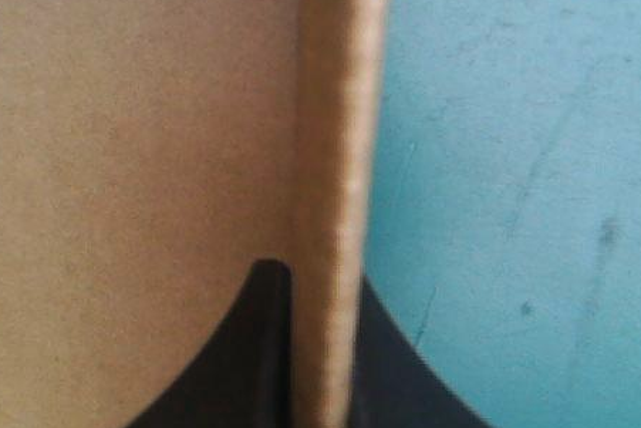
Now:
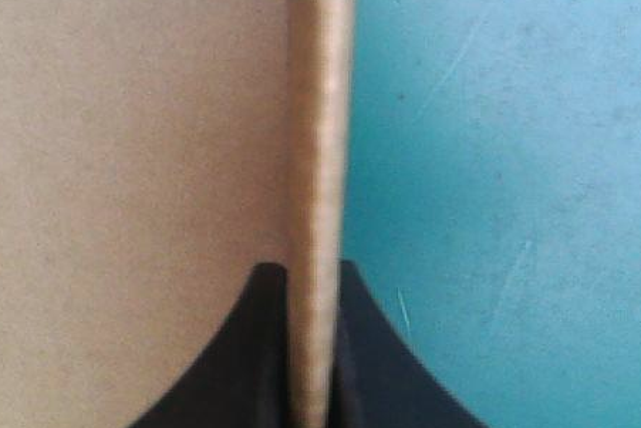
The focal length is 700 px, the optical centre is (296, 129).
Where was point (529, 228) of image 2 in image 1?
[443, 136]
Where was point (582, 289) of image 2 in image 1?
[484, 178]
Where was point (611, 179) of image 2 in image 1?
[497, 97]
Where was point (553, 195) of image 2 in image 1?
[458, 111]
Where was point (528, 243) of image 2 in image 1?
[443, 148]
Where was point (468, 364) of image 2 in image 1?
[409, 242]
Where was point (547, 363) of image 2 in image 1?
[466, 235]
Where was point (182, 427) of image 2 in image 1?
on the gripper
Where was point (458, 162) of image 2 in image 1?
[389, 93]
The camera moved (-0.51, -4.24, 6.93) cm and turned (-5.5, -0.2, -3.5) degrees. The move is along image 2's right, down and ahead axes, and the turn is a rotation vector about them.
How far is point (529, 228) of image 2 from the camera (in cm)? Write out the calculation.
Match in image 1: (443, 136)
Lens distortion: small
Corrected for the turn = (443, 136) rotated by (5.5, 0.2, 3.5) degrees = (447, 78)
Disparity in y = 78 - 228 = -150 px
Pixels from centre = 78 - 129 = -51 px
Depth = (focal length * move down - pixels from centre * move ahead) / disparity = (700 * (-4.24) - (-51) * 6.93) / (-150) = (-2968 - (-353.43)) / (-150) = -2614.57 / (-150) = 17.4 cm
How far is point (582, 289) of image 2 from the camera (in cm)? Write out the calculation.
Match in image 1: (484, 178)
Lens distortion: small
Corrected for the turn = (484, 178) rotated by (5.5, 0.2, 3.5) degrees = (485, 122)
Disparity in y = 122 - 289 = -167 px
Pixels from centre = 122 - 129 = -7 px
Depth = (focal length * move down - pixels from centre * move ahead) / disparity = (700 * (-4.24) - (-7) * 6.93) / (-167) = (-2968 - (-48.51)) / (-167) = -2919.49 / (-167) = 17.5 cm
